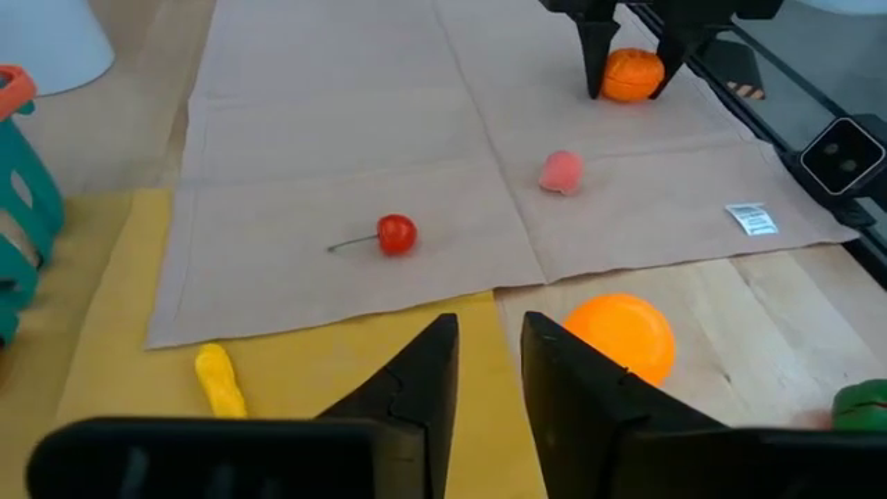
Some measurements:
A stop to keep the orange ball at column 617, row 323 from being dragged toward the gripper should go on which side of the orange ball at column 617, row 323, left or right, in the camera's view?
Left.
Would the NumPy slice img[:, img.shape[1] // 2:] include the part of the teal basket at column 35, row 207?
No.
